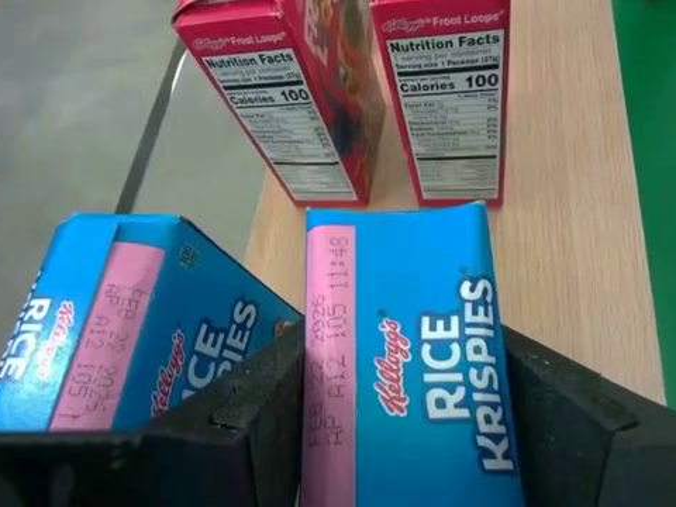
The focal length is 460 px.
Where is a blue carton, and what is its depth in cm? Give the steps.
Location: (410, 424)
Edge pixels: (306, 355), (504, 355)
Apparent size = 504 - 306 = 198 px
True size: about 3.7 cm
Depth = focal length * true size / apparent size = 460 * 3.7 / 198 = 8.6 cm
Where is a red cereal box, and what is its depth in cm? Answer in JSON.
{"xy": [441, 35], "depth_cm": 13.9}
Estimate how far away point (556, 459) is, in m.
0.07
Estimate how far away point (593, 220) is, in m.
0.21
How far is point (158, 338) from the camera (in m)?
0.10
